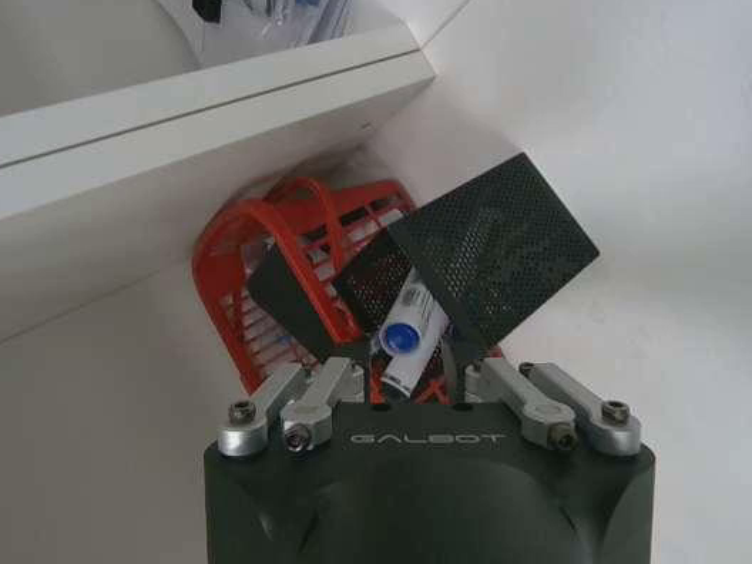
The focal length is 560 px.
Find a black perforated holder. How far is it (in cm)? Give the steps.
Position in the image: (493, 247)
Edges: (420, 209), (511, 330)
Size in pixels = √((511 - 420)² + (330 - 209)²) = 151 px
True size ≈ 7.1 cm
Distance = focal length × true size / size in pixels = 560 × 7.1 / 151 = 26.3 cm
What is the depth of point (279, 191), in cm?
37.8
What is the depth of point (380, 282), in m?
0.294
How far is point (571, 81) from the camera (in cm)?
27.7
